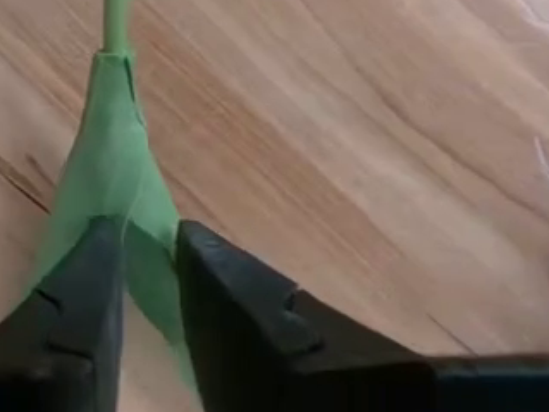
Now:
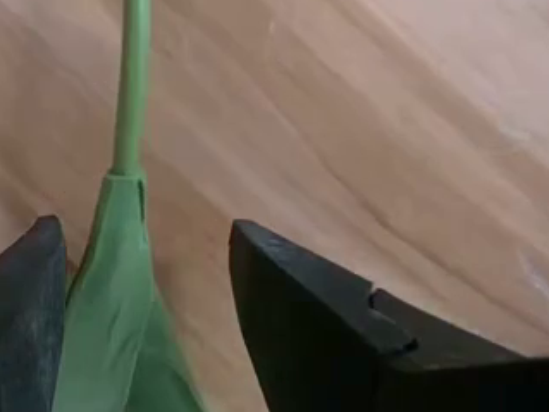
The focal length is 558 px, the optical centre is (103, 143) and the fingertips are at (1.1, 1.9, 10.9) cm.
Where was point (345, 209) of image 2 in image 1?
[363, 101]
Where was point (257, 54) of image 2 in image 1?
out of view
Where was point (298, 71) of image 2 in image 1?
out of view
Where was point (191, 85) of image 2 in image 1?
out of view
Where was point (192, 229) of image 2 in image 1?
[211, 117]
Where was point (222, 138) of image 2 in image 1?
[245, 29]
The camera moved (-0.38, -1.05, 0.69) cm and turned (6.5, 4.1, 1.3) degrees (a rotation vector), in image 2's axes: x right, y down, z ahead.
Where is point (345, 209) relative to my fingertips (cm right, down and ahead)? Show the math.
In image 1: (363, 101)
Lens distortion: small
With the camera's turn undone = (363, 101) rotated by (-6.5, -4.1, -1.3) degrees = (315, 159)
Shift in y = 159 - 209 = -50 px
Pixels from centre = 159 - 143 = 16 px
Depth = (focal length · move down - pixels from centre · move ahead) / shift = (558 · (-1.05) - 16 · 0.69) / (-50) = (-585.9 - 11.04) / (-50) = -596.94 / (-50) = 11.9 cm
Right of the camera = (x - centre x) · depth / focal length = (345 - 103) · 11.9 / 558 = 5.2 cm
Down from the camera = (y - centre y) · depth / focal length = (209 - 143) · 11.9 / 558 = 1.4 cm
From the fingertips = (right, down, depth) - fingertips = (5.2, 1.4, 11.9) - (1.1, 1.9, 10.9) = (4.1, -0.5, 1.0) cm
Between the fingers? maybe
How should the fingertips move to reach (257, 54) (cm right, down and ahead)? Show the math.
In image 1: out of view, so can't triangulate
Depth ≈ 11.7 cm
Right of the camera = (x - centre x) · depth / focal length = (257 - 103) · 11.7 / 558 = 3.2 cm
Down from the camera = (y - centre y) · depth / focal length = (54 - 143) · 11.7 / 558 = -1.9 cm
From the fingertips = (right, down, depth) - fingertips = (3.2, -1.9, 11.7) - (1.1, 1.9, 10.9) = (2.1, -3.8, 0.8) cm
Between the fingers? no
